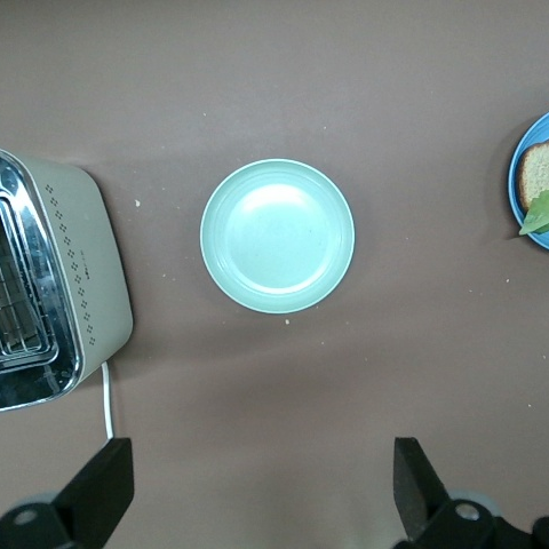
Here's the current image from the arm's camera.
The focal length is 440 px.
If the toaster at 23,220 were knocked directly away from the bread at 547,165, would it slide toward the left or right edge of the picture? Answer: left
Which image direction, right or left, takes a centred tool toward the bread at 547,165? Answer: right
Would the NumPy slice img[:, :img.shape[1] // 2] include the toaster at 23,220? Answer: yes
